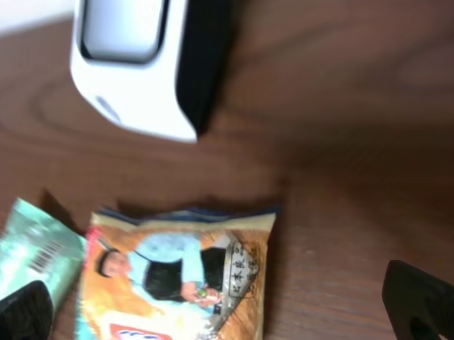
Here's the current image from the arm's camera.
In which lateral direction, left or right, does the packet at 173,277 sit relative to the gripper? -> To line up with the packet at 173,277, the gripper must shift left.
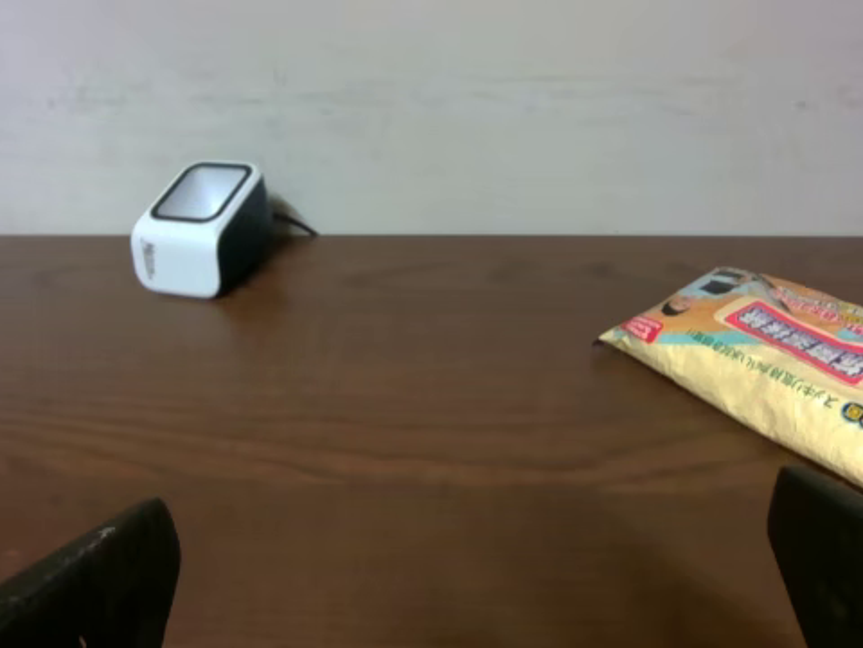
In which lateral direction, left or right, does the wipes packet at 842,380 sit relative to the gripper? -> To line up with the wipes packet at 842,380, the gripper must shift right.
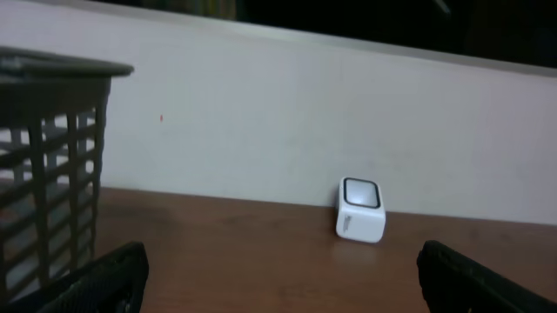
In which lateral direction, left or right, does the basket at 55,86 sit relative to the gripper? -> To line up with the basket at 55,86, the gripper must shift left.
